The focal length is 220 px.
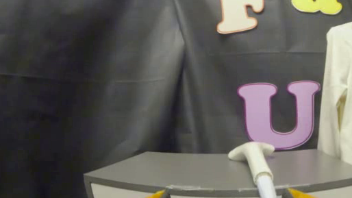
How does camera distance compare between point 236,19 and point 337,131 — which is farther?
point 236,19

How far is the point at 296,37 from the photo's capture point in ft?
2.521

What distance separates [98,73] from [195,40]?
0.460 meters

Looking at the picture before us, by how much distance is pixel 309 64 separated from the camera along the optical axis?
2.411ft

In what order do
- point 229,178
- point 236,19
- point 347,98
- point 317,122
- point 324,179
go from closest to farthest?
1. point 324,179
2. point 229,178
3. point 347,98
4. point 317,122
5. point 236,19

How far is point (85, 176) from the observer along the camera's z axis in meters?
0.384

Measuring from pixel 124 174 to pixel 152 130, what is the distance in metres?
0.311

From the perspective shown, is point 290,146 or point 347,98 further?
point 290,146

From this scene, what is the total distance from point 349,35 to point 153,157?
0.637 metres

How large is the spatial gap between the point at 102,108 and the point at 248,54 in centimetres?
58.7

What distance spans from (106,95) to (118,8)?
1.124ft

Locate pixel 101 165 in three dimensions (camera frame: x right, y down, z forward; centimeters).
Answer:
(-23.0, 21.7, 61.2)

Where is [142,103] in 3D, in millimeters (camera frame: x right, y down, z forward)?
(-108, 17, 721)

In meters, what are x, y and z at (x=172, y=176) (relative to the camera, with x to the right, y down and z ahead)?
(-0.013, 0.163, 0.396)

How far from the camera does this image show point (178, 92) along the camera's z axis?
854 mm

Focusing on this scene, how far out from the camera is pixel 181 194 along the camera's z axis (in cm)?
33.3

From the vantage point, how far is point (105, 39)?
0.671m

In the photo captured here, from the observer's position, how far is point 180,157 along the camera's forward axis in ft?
1.875

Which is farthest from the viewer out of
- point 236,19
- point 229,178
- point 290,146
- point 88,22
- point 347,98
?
point 236,19

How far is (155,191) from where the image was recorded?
341 millimetres

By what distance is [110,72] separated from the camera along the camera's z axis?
2.232ft

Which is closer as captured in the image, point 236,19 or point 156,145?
point 156,145

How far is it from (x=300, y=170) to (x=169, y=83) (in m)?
0.555
